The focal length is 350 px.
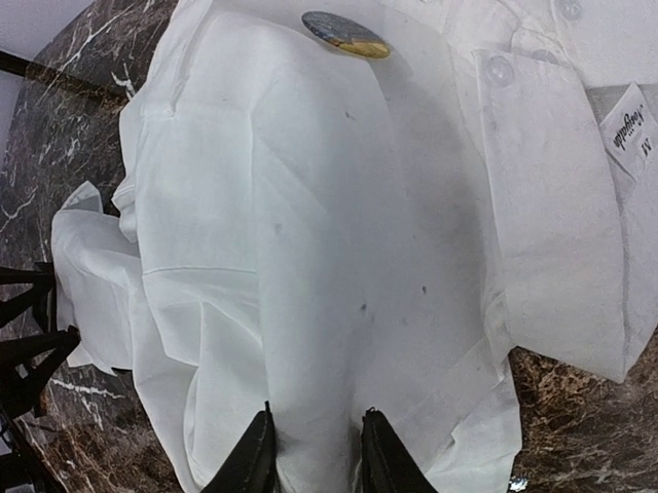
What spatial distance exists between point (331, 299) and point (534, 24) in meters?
0.133

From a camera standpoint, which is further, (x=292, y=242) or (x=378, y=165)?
(x=378, y=165)

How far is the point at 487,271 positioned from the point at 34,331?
49.2 cm

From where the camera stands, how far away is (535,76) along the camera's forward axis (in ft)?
0.327

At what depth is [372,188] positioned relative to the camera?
0.358 feet

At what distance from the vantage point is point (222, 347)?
0.408ft

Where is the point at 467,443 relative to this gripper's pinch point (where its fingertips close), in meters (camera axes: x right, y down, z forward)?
(0.056, 0.023, 0.019)

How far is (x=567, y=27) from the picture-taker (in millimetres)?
99

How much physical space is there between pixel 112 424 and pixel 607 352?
345mm

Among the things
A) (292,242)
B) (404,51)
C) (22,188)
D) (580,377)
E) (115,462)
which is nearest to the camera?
(292,242)

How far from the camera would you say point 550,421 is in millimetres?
116

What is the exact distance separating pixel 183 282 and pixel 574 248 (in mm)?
133

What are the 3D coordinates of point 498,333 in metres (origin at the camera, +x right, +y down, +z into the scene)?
(0.066, 0.032, 0.117)

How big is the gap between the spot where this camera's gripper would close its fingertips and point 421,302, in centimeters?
5.6

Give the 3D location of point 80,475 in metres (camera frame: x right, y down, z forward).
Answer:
(-0.288, 0.274, 0.293)

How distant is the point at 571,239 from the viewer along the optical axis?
0.087m

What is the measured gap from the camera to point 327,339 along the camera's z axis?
0.276ft

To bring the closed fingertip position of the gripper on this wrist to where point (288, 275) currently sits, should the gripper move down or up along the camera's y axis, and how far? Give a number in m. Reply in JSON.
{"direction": "up", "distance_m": 0.045}

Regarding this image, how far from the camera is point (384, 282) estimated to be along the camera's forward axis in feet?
0.359

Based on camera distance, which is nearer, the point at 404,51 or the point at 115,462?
the point at 404,51

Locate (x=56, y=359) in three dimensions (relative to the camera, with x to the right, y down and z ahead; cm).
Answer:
(-20.1, 8.6, 20.7)

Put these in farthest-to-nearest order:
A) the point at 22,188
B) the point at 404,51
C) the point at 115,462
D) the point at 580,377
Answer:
the point at 22,188 → the point at 115,462 → the point at 404,51 → the point at 580,377

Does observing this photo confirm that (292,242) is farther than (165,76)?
No

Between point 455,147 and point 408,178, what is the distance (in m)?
0.025

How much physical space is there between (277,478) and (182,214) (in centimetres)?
9.3

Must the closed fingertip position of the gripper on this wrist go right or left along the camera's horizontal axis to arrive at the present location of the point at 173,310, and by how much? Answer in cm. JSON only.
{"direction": "left", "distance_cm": 5.8}

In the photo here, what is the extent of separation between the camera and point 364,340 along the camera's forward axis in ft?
0.318
